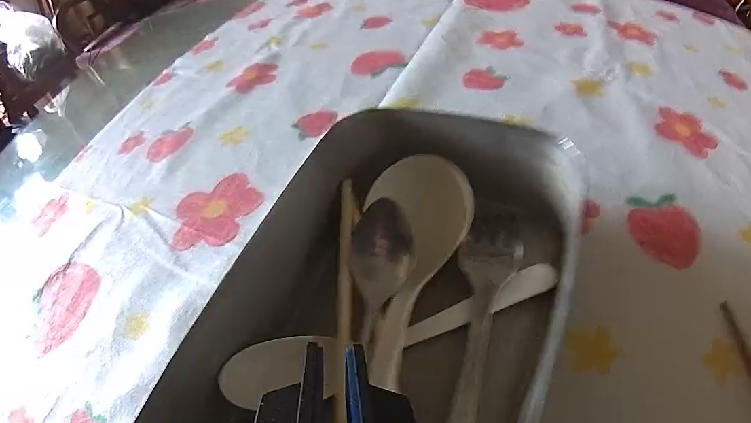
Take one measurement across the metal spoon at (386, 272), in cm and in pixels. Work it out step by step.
Physical size ≈ 2.6 cm
Endpoints: (352, 275), (410, 270)
Apparent size = √((410 − 352)² + (275 − 270)²) = 58 px
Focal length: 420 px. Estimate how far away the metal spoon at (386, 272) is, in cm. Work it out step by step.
Depth = focal length × physical size / apparent size = 420 × 2.6 / 58 = 18.8 cm
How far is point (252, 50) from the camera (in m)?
0.434
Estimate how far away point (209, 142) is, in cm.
32.9
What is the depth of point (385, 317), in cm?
17.3
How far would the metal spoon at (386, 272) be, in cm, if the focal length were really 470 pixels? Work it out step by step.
Depth = focal length × physical size / apparent size = 470 × 2.6 / 58 = 21.1 cm
